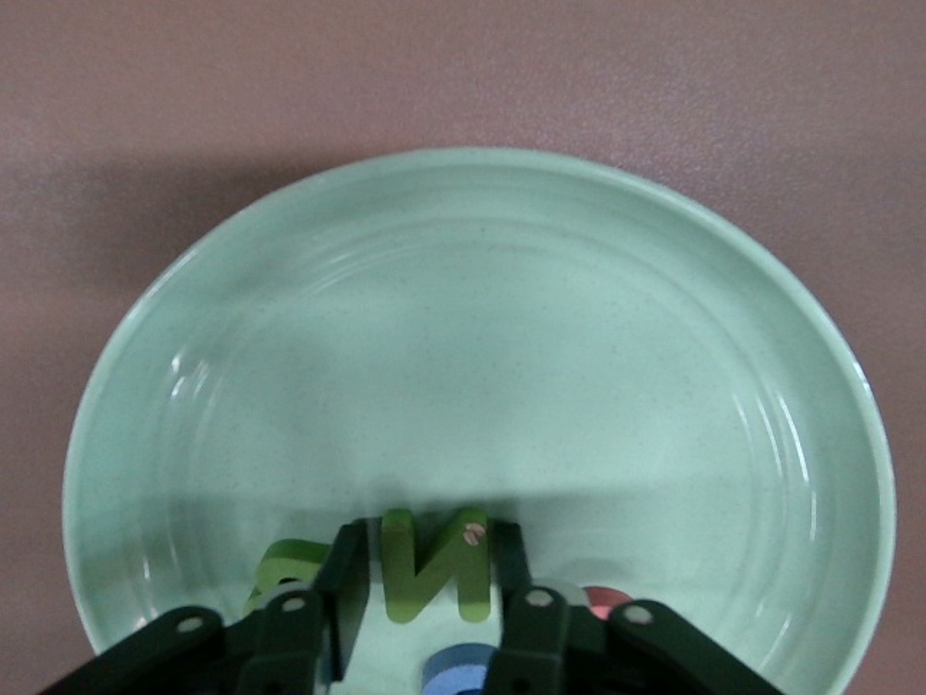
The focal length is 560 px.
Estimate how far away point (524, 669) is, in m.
0.088
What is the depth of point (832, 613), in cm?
14.2
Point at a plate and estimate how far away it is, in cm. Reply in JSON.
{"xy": [478, 333], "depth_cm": 14.3}
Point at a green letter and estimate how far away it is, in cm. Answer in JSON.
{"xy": [282, 568], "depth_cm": 15.4}
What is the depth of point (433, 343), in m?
0.144
